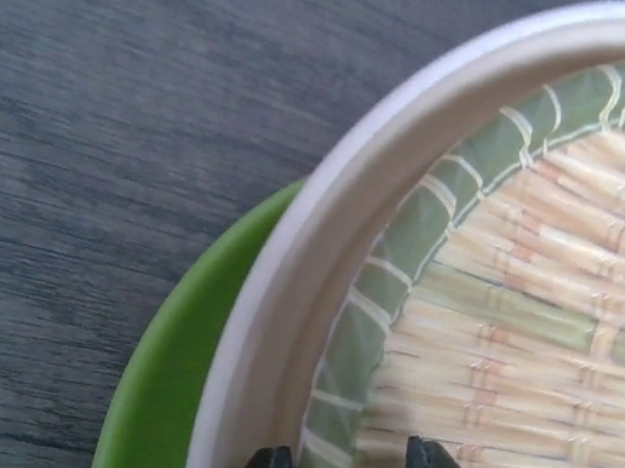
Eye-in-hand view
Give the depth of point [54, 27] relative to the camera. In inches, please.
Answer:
4.6
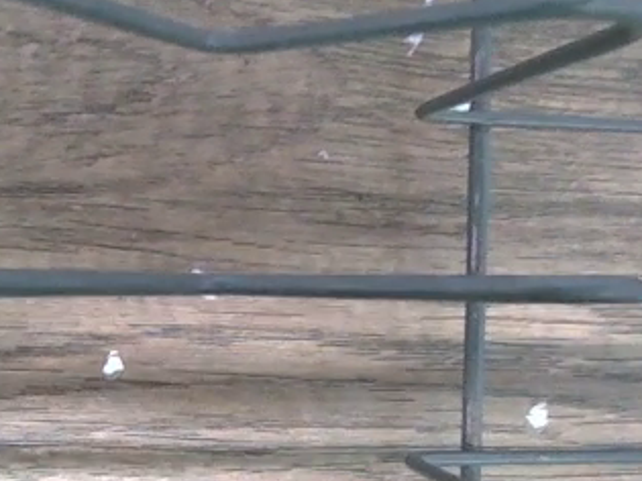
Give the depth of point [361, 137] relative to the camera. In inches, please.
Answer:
6.3
